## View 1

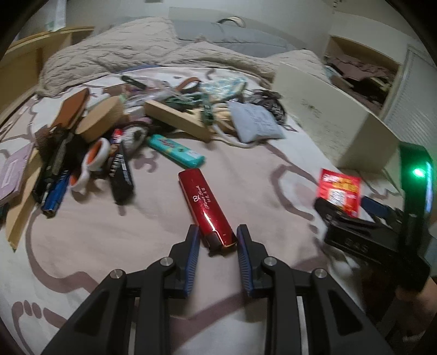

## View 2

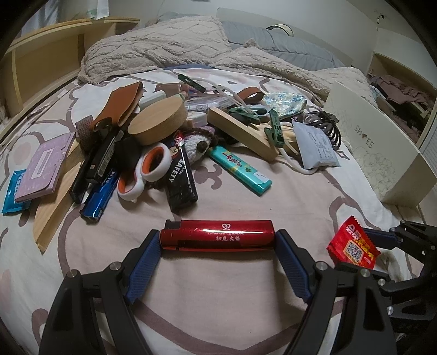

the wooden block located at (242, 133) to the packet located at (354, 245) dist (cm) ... 17.2
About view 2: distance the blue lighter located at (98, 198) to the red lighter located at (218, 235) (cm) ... 10.9
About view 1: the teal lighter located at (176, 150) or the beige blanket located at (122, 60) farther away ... beige blanket
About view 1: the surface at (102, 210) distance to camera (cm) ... 12.0
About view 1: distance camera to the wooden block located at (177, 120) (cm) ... 19.2
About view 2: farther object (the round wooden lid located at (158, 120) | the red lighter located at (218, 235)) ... round wooden lid
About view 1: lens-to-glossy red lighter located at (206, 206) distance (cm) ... 12.7
